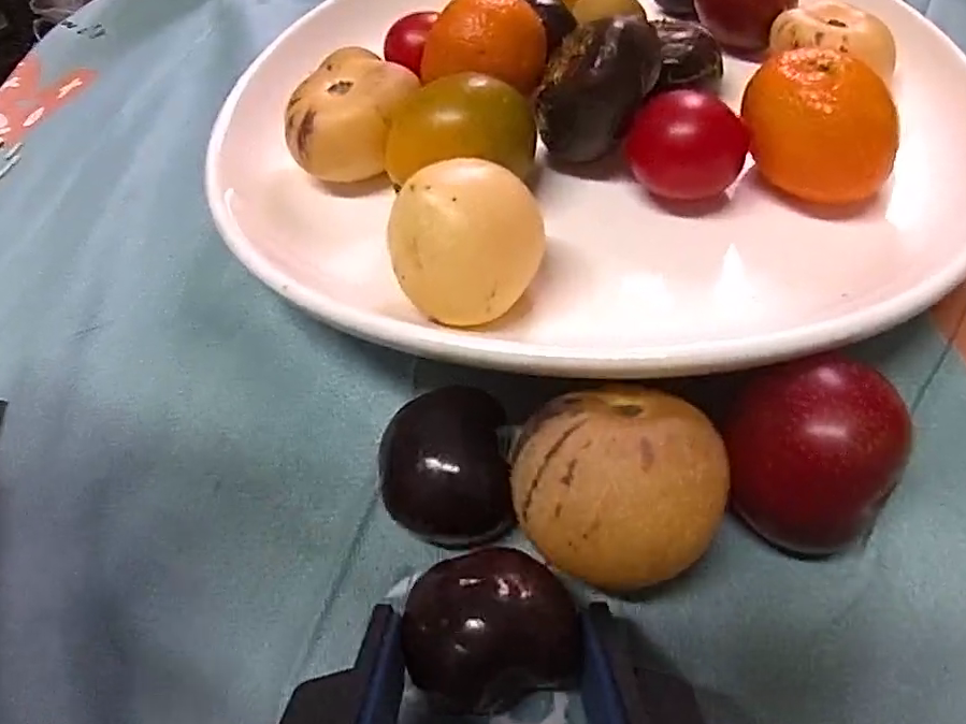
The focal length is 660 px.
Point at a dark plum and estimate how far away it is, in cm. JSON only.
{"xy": [491, 627], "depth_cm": 11.1}
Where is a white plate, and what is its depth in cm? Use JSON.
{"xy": [610, 324], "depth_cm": 15.3}
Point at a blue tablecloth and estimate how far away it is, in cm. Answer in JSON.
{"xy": [159, 357], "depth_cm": 18.7}
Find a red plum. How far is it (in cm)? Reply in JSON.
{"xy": [817, 448], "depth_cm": 10.8}
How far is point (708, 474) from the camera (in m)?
0.11
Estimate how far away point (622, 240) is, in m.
0.17
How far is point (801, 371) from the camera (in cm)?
11.3
